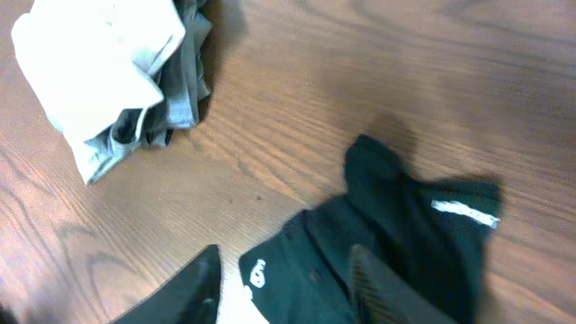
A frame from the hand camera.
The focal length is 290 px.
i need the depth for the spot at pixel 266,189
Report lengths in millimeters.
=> approx. 336 millimeters
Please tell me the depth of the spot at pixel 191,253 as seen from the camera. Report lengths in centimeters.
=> approx. 35.9 centimeters
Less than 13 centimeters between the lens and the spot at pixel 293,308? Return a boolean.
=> false
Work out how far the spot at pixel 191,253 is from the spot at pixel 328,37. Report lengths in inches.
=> approx. 12.3 inches
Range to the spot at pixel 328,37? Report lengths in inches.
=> approx. 13.8 inches
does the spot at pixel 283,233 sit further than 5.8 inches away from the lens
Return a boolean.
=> true
